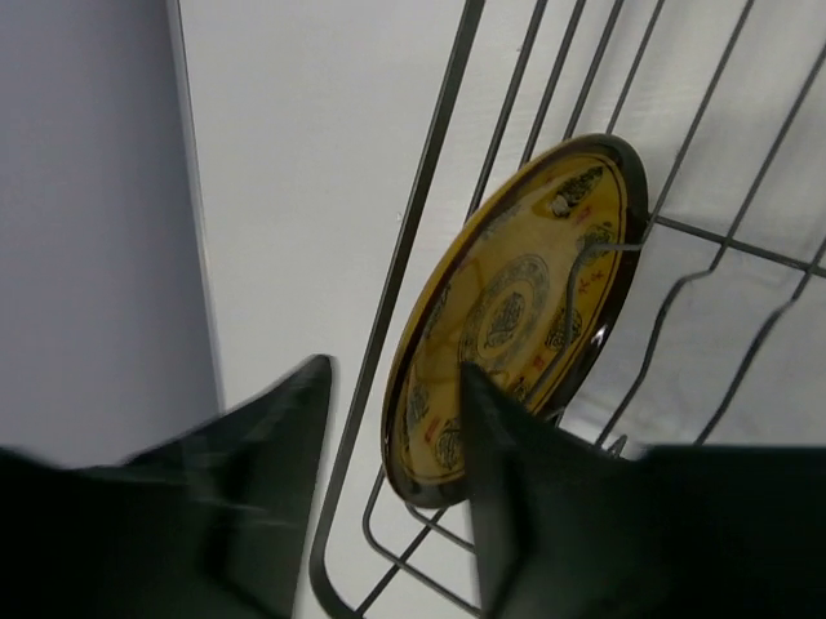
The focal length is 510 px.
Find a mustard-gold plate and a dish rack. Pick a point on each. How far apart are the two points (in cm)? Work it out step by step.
Mustard-gold plate: at (488, 310), depth ≈ 18.2 cm
Dish rack: at (729, 244), depth ≈ 21.3 cm
Difference in the image plane ≈ 11.1 cm
Depth difference = 21.3 - 18.2 = 3.1 cm
Total distance = sqrt(difference in the image plane^2 + depth difference^2) = sqrt(11.1^2 + 3.1^2) = 11.5 cm
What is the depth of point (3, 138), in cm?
28.9
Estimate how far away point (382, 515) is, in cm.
33.3
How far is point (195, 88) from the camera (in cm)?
33.7
